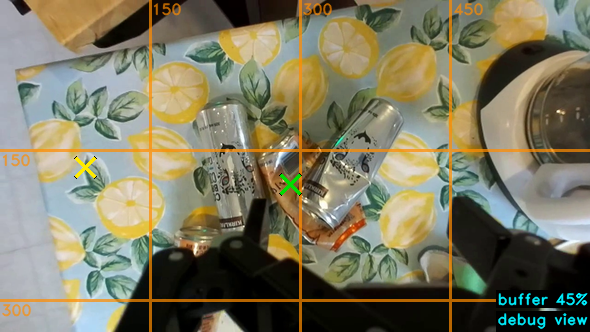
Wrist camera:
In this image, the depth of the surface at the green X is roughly 389 mm.
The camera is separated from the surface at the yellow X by 413 mm.
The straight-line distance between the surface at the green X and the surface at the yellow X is 251 mm.
